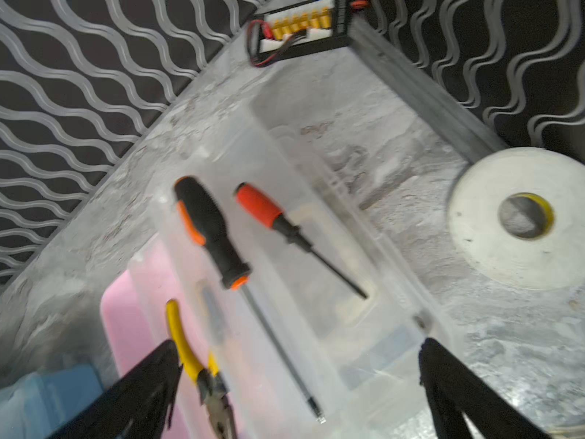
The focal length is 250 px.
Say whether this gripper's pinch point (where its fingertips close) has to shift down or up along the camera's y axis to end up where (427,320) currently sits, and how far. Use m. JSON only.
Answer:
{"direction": "down", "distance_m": 0.045}

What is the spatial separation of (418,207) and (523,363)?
15.5 centimetres

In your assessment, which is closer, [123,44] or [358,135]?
[358,135]

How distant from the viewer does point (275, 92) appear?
36.0 cm

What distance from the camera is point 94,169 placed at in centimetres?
47.7

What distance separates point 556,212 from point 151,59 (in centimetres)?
55.2

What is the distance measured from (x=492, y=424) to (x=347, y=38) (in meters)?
0.380

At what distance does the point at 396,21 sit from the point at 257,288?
0.348 metres

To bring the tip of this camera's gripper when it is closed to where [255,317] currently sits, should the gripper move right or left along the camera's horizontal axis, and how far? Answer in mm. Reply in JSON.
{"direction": "left", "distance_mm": 49}

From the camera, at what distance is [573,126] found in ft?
0.633

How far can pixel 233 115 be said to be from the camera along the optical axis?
0.383 m

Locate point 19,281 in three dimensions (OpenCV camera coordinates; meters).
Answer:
(-0.550, 0.118, 0.520)

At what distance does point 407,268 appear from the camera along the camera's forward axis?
0.841 feet

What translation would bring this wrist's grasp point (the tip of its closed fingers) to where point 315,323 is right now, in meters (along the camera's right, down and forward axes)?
(0.023, 0.061, 0.185)

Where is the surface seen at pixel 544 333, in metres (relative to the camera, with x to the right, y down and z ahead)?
(0.222, 0.093, 0.209)

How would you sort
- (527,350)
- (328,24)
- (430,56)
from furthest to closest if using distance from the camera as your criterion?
(328,24) → (430,56) → (527,350)

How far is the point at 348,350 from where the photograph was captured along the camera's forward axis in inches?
10.38

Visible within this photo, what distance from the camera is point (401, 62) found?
30.6 centimetres

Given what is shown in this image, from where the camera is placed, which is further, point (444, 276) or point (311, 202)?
point (311, 202)

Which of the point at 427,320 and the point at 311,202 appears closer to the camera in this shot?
the point at 427,320

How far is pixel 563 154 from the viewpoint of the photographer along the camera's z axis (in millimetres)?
214

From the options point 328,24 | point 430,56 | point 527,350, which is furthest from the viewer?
point 328,24

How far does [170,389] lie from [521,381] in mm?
282

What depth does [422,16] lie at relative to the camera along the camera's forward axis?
0.252m

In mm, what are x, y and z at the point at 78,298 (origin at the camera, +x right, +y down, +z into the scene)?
(-371, 128, 443)

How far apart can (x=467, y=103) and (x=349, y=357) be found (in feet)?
0.967

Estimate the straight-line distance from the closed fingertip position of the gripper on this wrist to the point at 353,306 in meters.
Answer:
0.189
